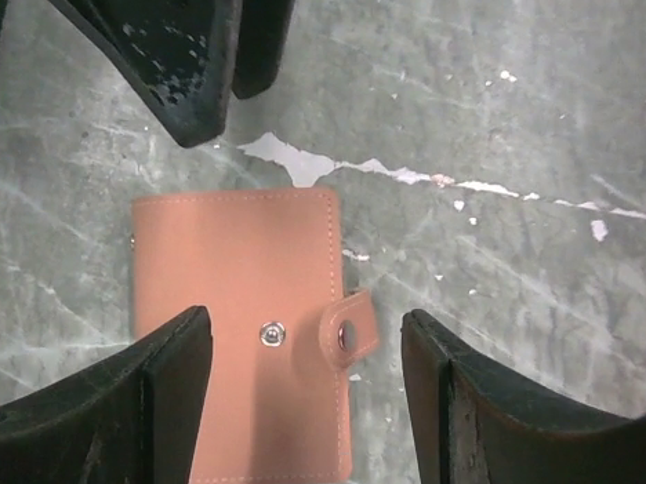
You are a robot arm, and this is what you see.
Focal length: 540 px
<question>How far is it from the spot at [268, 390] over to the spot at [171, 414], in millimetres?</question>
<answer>92 millimetres</answer>
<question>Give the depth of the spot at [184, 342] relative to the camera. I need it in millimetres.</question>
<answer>120 millimetres</answer>
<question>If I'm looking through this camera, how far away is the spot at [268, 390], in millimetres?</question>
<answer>190 millimetres</answer>
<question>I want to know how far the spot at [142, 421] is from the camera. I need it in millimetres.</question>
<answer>82 millimetres</answer>
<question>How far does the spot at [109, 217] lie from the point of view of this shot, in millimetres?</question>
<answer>215 millimetres</answer>
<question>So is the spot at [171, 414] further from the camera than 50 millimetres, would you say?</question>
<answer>Yes</answer>
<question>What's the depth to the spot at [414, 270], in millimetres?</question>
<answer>219 millimetres</answer>
